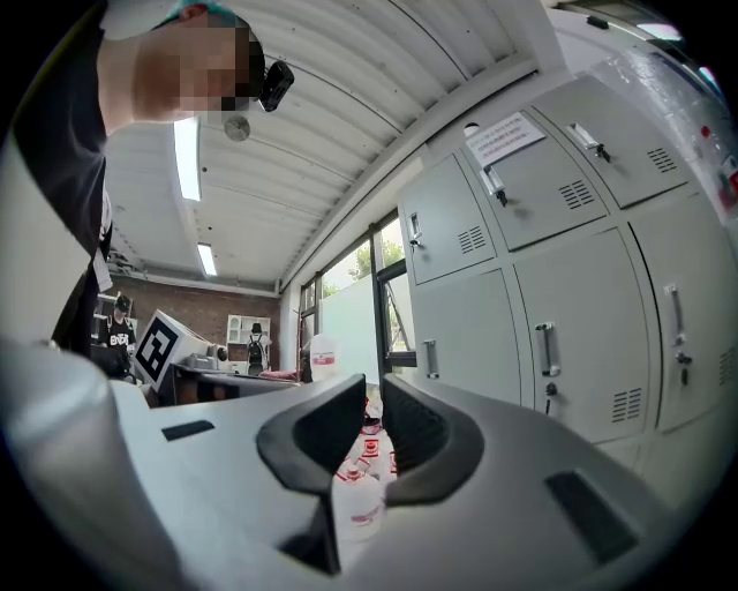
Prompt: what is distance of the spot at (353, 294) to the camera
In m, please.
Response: Measured from the camera, the spot at (353, 294) is 2.44 m away.

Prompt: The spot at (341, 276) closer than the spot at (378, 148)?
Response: No.

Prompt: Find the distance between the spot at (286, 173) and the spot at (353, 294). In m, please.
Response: The real-world distance between the spot at (286, 173) and the spot at (353, 294) is approximately 1.72 m.

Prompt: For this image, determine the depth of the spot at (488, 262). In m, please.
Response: The camera is separated from the spot at (488, 262) by 0.39 m.

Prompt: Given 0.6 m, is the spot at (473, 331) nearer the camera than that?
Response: Yes.

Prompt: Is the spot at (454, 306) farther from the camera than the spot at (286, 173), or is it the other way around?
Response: Depth comparison of the spot at (454, 306) and the spot at (286, 173): the farther is the spot at (286, 173).

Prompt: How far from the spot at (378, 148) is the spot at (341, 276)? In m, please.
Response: The spot at (378, 148) lies at a distance from the spot at (341, 276) of about 1.93 m.

